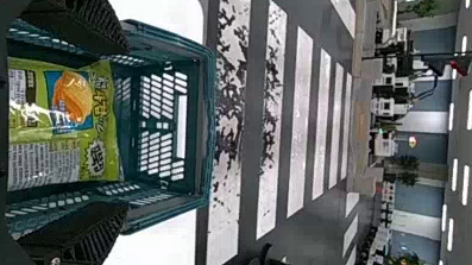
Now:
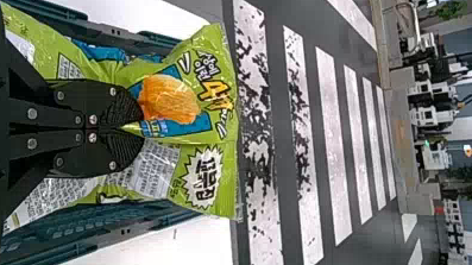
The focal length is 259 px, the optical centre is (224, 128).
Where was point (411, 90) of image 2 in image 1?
[377, 81]
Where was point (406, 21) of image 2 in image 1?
[385, 12]
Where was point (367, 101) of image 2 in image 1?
[337, 87]
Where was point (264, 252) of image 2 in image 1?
[222, 221]
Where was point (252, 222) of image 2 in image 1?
[214, 194]
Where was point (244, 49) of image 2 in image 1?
[227, 19]
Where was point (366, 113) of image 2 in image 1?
[334, 98]
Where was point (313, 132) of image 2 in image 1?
[282, 111]
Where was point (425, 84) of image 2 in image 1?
[389, 77]
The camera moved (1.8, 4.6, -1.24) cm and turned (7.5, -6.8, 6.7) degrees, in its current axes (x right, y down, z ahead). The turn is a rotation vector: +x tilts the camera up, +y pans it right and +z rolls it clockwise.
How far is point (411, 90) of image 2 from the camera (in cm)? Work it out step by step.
In image 1: (377, 81)
Lens distortion: small
With the camera's turn undone = (377, 81) rotated by (-7.5, 6.8, -6.7) degrees = (413, 93)
Disparity in y = 93 − 90 = 3 px, too small to triangulate
Depth by eye ≈ 737.7 cm
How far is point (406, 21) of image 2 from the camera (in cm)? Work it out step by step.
In image 1: (385, 12)
Lens distortion: small
With the camera's turn undone = (385, 12) rotated by (-7.5, 6.8, -6.7) degrees = (407, 23)
Disparity in y = 23 − 21 = 2 px, too small to triangulate
Depth by eye ≈ 848.8 cm
